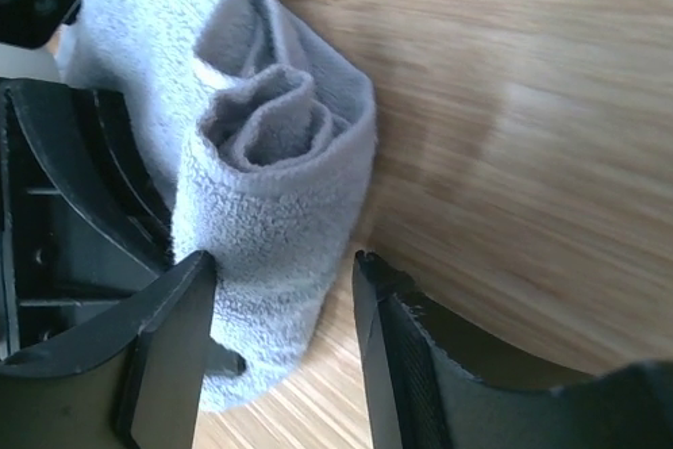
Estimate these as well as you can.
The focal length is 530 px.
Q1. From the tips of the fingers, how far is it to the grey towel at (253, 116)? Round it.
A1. around 5 centimetres

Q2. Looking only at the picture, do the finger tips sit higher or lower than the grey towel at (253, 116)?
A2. lower

